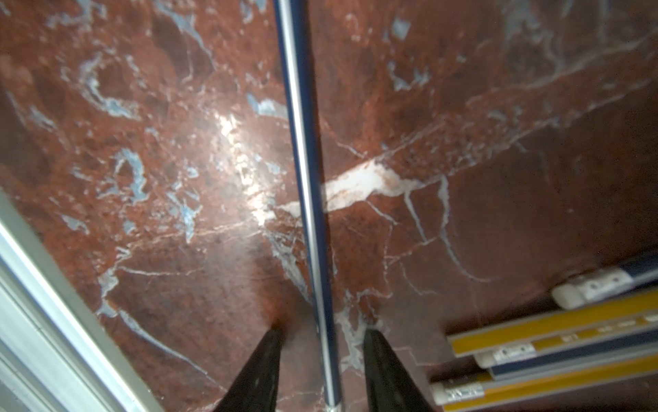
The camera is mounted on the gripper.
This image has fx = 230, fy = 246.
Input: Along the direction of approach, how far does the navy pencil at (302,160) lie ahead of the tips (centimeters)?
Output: About 0.6 cm along the axis.
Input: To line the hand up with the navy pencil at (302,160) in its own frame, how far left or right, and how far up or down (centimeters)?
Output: Move 0.6 cm left and 6.8 cm up.
